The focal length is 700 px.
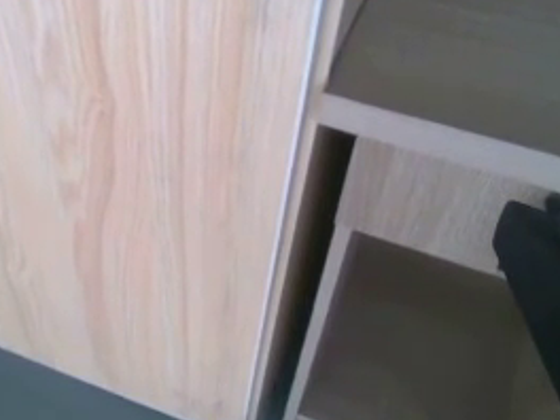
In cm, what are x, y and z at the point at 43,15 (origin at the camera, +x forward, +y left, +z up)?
(51.4, 17.8, 14.6)

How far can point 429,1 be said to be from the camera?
1.915 feet

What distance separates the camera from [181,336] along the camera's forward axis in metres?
0.80

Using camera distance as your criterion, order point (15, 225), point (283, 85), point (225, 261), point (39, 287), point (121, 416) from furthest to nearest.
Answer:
point (121, 416) → point (39, 287) → point (15, 225) → point (225, 261) → point (283, 85)

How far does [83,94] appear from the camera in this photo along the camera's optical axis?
562mm

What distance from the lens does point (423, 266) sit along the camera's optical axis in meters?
1.14

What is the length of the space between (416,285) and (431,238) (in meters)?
0.55

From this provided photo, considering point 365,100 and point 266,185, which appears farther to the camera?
point 266,185

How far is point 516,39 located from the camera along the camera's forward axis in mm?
564

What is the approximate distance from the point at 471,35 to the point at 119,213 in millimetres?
336

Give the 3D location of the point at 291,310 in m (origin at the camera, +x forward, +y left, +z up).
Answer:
(0.786, -0.010, -0.113)

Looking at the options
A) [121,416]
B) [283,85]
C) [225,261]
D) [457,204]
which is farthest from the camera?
[121,416]

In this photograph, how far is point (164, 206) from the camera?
0.64 m

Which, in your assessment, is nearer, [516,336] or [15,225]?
[15,225]

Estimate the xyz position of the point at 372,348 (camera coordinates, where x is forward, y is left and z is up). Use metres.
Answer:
(1.041, -0.128, -0.202)

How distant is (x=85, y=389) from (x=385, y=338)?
46.9 centimetres

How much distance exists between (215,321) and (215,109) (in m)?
0.30

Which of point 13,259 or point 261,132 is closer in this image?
point 261,132

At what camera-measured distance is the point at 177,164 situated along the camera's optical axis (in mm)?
591

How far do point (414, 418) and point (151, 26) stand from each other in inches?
27.37

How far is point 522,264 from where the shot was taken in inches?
5.11

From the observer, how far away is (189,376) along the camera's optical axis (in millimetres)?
868

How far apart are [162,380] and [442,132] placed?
556 mm
